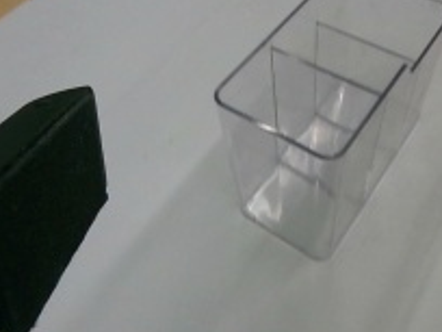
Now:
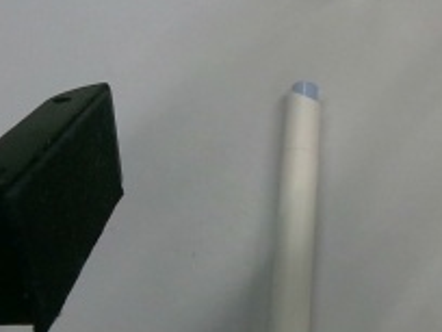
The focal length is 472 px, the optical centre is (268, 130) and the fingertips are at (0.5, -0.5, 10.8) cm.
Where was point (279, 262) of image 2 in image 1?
out of view
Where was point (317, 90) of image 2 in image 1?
out of view
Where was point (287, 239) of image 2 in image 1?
out of view
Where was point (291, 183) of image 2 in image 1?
out of view
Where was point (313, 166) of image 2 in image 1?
out of view
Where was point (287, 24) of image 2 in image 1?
[259, 309]
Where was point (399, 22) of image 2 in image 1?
[351, 284]
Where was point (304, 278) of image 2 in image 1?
out of view
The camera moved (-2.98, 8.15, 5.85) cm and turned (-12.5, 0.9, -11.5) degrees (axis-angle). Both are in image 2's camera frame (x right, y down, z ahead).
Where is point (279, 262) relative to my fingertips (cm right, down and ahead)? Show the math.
Same point in image 1: out of view, so can't triangulate
Depth: about 15.3 cm
Right of the camera = (x - centre x) * depth / focal length = (279 - 268) * 15.3 / 472 = 0.4 cm
Down from the camera = (y - centre y) * depth / focal length = (262 - 130) * 15.3 / 472 = 4.3 cm
From the fingertips = (right, down, depth) - fingertips = (0.4, 4.3, 15.3) - (0.5, -0.5, 10.8) = (-0.1, 4.8, 4.5) cm
Between the fingers? no
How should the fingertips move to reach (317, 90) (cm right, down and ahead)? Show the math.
Same point in image 1: out of view, so can't triangulate
Depth: about 18.4 cm
Right of the camera = (x - centre x) * depth / focal length = (317 - 268) * 18.4 / 472 = 1.9 cm
Down from the camera = (y - centre y) * depth / focal length = (90 - 130) * 18.4 / 472 = -1.6 cm
From the fingertips = (right, down, depth) - fingertips = (1.9, -1.6, 18.4) - (0.5, -0.5, 10.8) = (1.4, -1.1, 7.6) cm
Between the fingers? no
